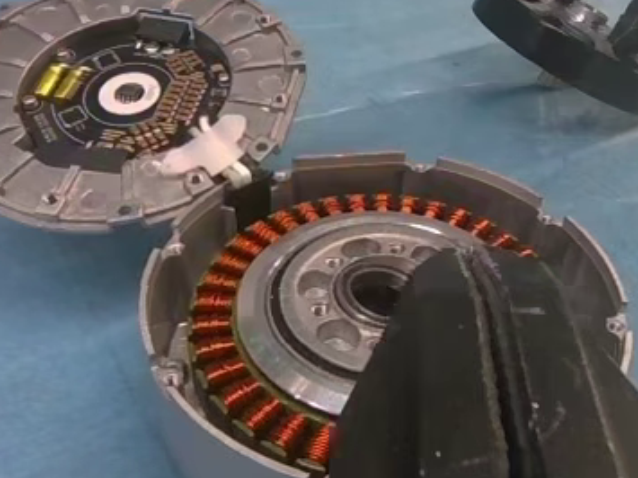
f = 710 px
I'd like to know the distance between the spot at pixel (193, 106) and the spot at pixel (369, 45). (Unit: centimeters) Best guess: 15.0 centimeters.
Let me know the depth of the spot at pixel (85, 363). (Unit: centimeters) 17.0 centimeters from the camera.
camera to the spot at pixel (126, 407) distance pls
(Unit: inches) The depth is 6.3 inches.
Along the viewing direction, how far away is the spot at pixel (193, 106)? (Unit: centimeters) 19.1 centimeters, roughly.
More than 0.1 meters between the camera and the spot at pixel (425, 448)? No
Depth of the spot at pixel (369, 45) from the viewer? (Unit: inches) Close to 12.6 inches.
